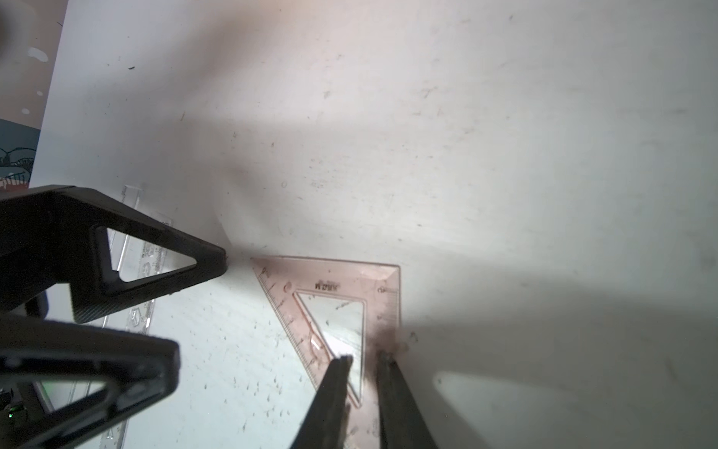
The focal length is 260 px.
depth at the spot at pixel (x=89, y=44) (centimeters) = 31
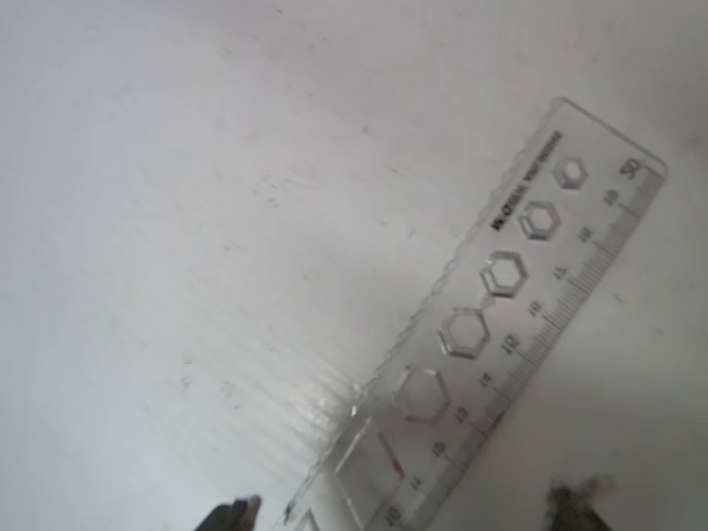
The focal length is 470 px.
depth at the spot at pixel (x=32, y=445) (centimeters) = 15
